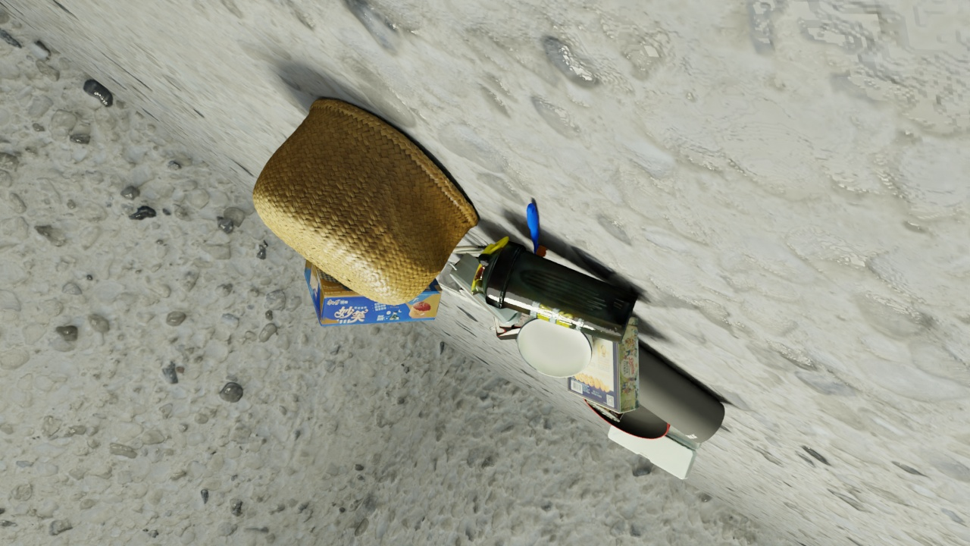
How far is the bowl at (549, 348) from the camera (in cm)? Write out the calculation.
Edges: (517, 347), (591, 347)
True span across the line of sight ≈ 11.5 cm
Span in the image = 591 - 517 = 74 px
Focal length ≈ 700 px
Distance = focal length * true span / span in the image = 700 * 11.5 / 74 = 108.8 cm
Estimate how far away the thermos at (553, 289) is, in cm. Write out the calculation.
Edges: (477, 256), (627, 322)
True span across the line of sight ≈ 22.5 cm
Span in the image = sqrt((627 - 477)^2 + (322 - 256)^2) = 164 px
Distance = focal length * true span / span in the image = 700 * 22.5 / 164 = 96.0 cm
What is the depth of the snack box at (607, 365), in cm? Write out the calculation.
Edges: (630, 317), (630, 411)
True span across the line of sight ≈ 14.8 cm
Span in the image = 411 - 317 = 94 px
Distance = focal length * true span / span in the image = 700 * 14.8 / 94 = 110.2 cm
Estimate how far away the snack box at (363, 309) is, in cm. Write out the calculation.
Edges: (306, 282), (439, 302)
True span across the line of sight ≈ 23.5 cm
Span in the image = sqrt((439 - 306)^2 + (302 - 282)^2) = 134 px
Distance = focal length * true span / span in the image = 700 * 23.5 / 134 = 122.8 cm
